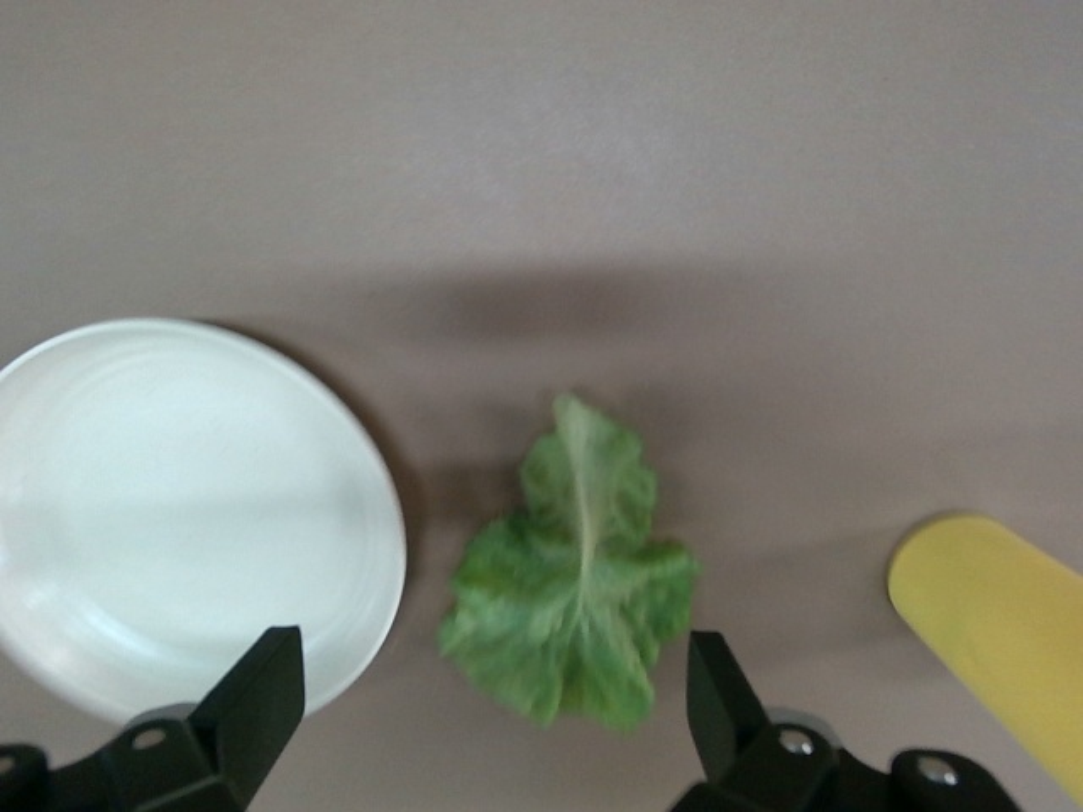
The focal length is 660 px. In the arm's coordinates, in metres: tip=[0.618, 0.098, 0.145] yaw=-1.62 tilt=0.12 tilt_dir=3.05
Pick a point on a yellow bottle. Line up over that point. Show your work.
Yellow bottle: pixel (999, 608)
Where the gripper would land: (519, 470)
Offset right in the picture ~ 0.186 m
Offset up in the picture ~ -0.040 m
Picture right, in the arm's axes = (cos(yaw), sin(yaw)) = (cos(-1.62), sin(-1.62)) = (-0.049, -0.999)
Picture up, in the arm's axes = (-sin(yaw), cos(yaw)) = (0.999, -0.049)
Move = offset right * picture right + offset up * picture up = 0.186 * (-0.049, -0.999) + (-0.040) * (0.999, -0.049) = (-0.049, -0.184) m
New position = tip + move = (0.618, 0.098) + (-0.049, -0.184) = (0.569, -0.086) m
Distance to move = sqrt((-0.049)**2 + (-0.184)**2) = 0.190 m
Already lined up (within 0.02 m)? 0.190 >= 0.02, so no
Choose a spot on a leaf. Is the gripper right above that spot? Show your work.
Leaf: pixel (569, 599)
Where the gripper would land: (519, 470)
Offset right in the picture ~ 0.022 m
Offset up in the picture ~ -0.060 m
Picture right, in the arm's axes = (cos(yaw), sin(yaw)) = (cos(-1.62), sin(-1.62)) = (-0.049, -0.999)
Picture up, in the arm's axes = (-sin(yaw), cos(yaw)) = (0.999, -0.049)
Move = offset right * picture right + offset up * picture up = 0.022 * (-0.049, -0.999) + (-0.060) * (0.999, -0.049) = (-0.061, -0.019) m
New position = tip + move = (0.618, 0.098) + (-0.061, -0.019) = (0.557, 0.079) m
Distance to move = sqrt((-0.061)**2 + (-0.019)**2) = 0.064 m
Lined up (within 0.02 m)? 0.064 >= 0.02, so no
